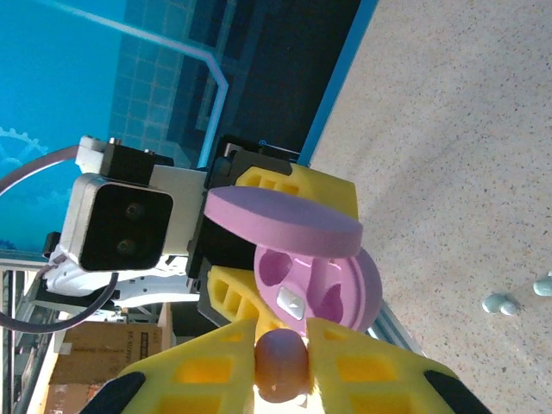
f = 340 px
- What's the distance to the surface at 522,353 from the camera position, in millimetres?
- It's about 300 mm away.
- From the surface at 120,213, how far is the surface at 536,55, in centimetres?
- Approximately 40.6 cm.
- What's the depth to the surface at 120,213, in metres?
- Close to 0.152 m.
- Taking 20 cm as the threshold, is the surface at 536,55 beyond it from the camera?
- yes
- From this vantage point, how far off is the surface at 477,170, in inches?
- Roughly 14.6 in from the viewpoint.
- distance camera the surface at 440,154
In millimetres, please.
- 420 mm.
